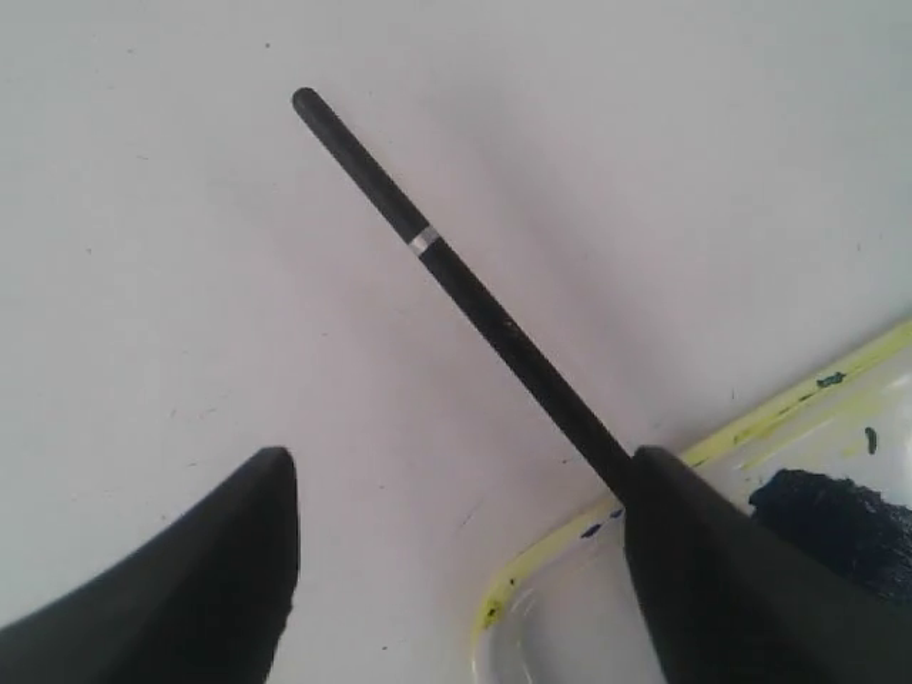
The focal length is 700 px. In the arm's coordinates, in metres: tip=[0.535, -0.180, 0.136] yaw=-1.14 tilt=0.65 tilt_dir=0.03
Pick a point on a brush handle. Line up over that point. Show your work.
Brush handle: pixel (482, 309)
Spot straight below the gripper: (357, 487)
Error right in the image ~ 0.031 m
Error up in the image ~ 0.052 m
Image right, in the arm's axes = (cos(yaw), sin(yaw)) = (cos(-1.14), sin(-1.14)) = (0.418, -0.909)
Image up, in the arm's axes = (-sin(yaw), cos(yaw)) = (0.909, 0.418)
Move = error right * image right + error up * image up = 0.031 * (0.418, -0.909) + 0.052 * (0.909, 0.418) = (0.060, -0.006) m
Target = tip + move = (0.535, -0.180) + (0.060, -0.006) = (0.595, -0.186) m
Length of the move = sqrt(0.060**2 + (-0.006)**2) = 0.060 m
Lined up to begin with (within 0.02 m)? 0.060 >= 0.02, so no
